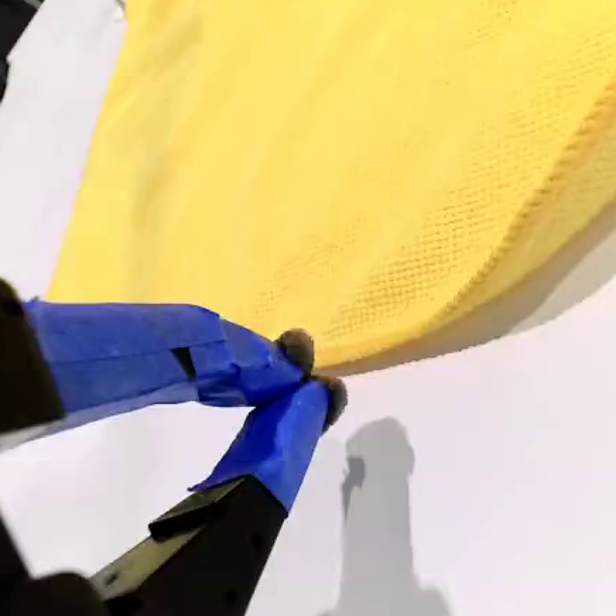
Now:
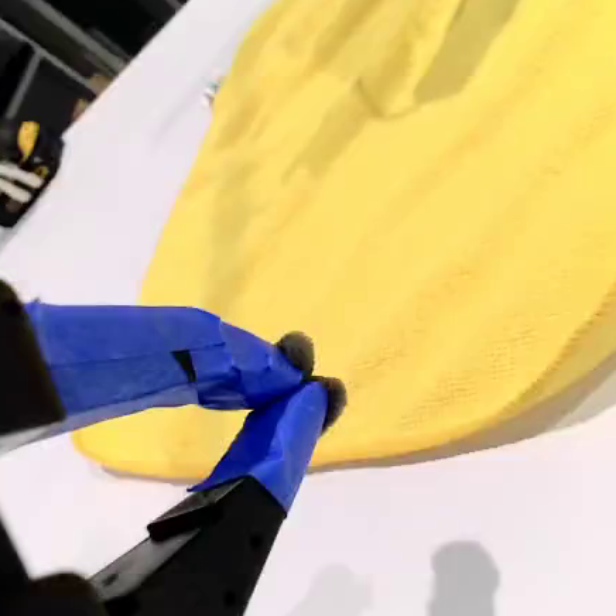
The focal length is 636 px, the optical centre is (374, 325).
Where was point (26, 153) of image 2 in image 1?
out of view
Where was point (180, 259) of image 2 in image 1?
[112, 166]
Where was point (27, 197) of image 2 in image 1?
out of view
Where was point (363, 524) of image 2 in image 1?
hidden
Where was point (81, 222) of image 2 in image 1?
[25, 143]
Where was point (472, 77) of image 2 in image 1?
out of view
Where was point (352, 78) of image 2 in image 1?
out of view
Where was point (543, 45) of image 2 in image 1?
out of view
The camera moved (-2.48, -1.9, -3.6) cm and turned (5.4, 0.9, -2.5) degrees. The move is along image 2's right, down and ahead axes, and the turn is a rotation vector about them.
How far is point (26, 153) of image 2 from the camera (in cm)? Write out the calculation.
Same point in image 1: out of view, so can't triangulate
Depth by eye ~ 65.0 cm
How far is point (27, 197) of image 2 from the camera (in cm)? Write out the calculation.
Same point in image 1: out of view, so can't triangulate
Depth by eye ~ 66.1 cm
